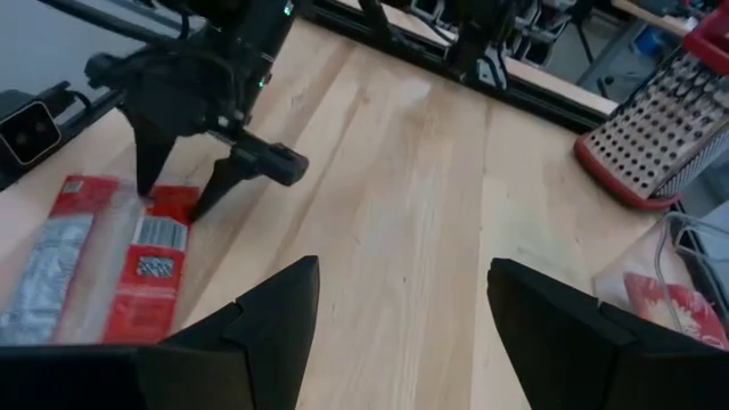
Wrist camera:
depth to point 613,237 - 486 mm
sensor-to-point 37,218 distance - 293 mm
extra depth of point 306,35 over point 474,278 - 199 mm
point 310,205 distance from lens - 378 mm
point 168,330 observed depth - 266 mm
